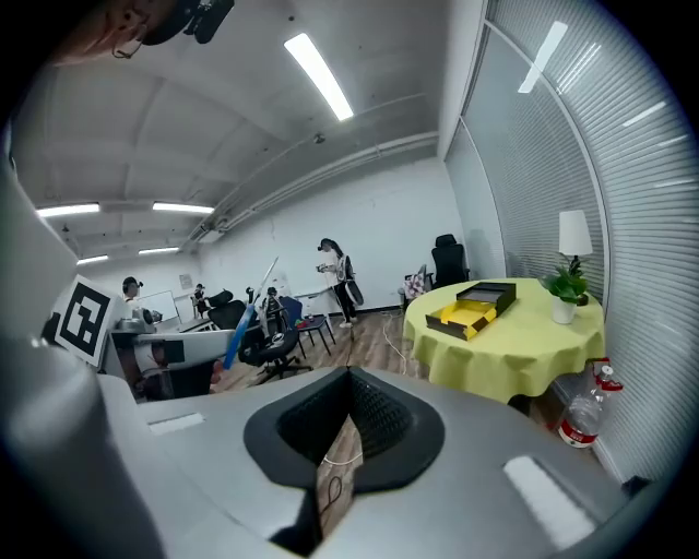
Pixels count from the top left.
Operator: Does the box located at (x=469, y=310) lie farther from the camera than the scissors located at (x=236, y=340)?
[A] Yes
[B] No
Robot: [A]
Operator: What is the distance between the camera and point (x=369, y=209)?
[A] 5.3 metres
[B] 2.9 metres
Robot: [B]
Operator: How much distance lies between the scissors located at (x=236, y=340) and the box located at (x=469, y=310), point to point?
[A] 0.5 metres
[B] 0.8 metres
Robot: [B]
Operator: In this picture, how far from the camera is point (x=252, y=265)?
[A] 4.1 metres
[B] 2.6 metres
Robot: [A]
